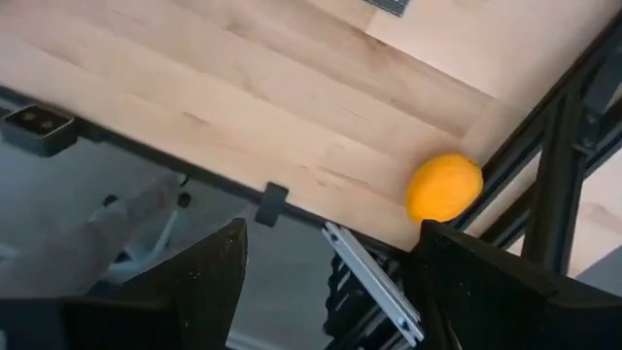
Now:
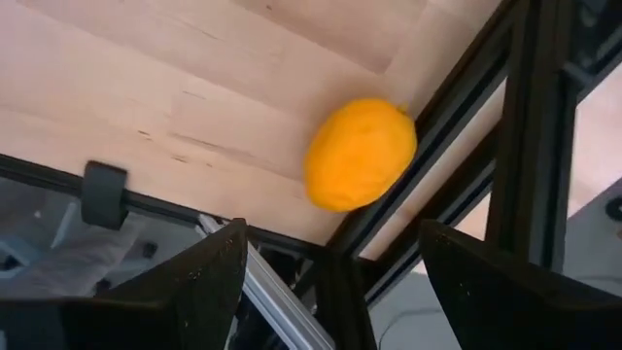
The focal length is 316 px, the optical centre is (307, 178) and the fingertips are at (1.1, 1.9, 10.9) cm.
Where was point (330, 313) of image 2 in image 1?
[416, 297]
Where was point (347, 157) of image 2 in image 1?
[437, 189]
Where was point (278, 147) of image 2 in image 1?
[387, 180]
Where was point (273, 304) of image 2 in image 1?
[377, 283]
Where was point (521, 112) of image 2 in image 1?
[547, 171]
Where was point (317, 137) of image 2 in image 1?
[416, 176]
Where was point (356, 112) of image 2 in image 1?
[443, 162]
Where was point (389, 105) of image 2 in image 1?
[464, 158]
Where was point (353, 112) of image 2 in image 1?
[442, 162]
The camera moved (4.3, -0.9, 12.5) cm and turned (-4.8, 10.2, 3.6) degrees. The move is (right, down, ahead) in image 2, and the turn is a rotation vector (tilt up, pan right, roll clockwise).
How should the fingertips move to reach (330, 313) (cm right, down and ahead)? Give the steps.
Same point in image 1: (416, 297)
Lens distortion: small
Without the rotation = (416, 297) rotated by (4.8, -10.2, -3.6) degrees = (360, 258)
Shift in y = 258 - 313 = -55 px
Pixels from centre = 258 - 178 = 80 px
Depth = (focal length * move down - pixels from centre * move ahead) / shift = (316 * (-0.9) - 80 * 12.5) / (-55) = (-284.4 - 1000) / (-55) = -1284.4 / (-55) = 23.4 cm
Right of the camera = (x - centre x) * depth / focal length = (330 - 307) * 23.4 / 316 = 1.7 cm
Down from the camera = (y - centre y) * depth / focal length = (313 - 178) * 23.4 / 316 = 10.0 cm
From the fingertips = (right, down, depth) - fingertips = (1.7, 10.0, 23.4) - (1.1, 1.9, 10.9) = (0.6, 8.1, 12.5) cm
Would the fingertips close on that exact spot? no
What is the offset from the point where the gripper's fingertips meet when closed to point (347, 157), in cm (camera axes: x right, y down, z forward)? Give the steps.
Same point in image 1: (437, 189)
Lens distortion: small
Without the rotation = (437, 189) rotated by (4.8, -10.2, -3.6) degrees = (375, 157)
Shift in x = 375 - 347 = 28 px
Pixels from centre = 375 - 307 = 68 px
Depth = (focal length * move right - pixels from centre * move ahead) / shift = (316 * 4.3 - 68 * 12.5) / 28 = (1358.8 - 850) / 28 = 508.8 / 28 = 18.2 cm
Right of the camera = (x - centre x) * depth / focal length = (347 - 307) * 18.2 / 316 = 2.3 cm
Down from the camera = (y - centre y) * depth / focal length = (157 - 178) * 18.2 / 316 = -1.2 cm
From the fingertips = (right, down, depth) - fingertips = (2.3, -1.2, 18.2) - (1.1, 1.9, 10.9) = (1.2, -3.1, 7.3) cm
Would the fingertips close on that exact spot? no
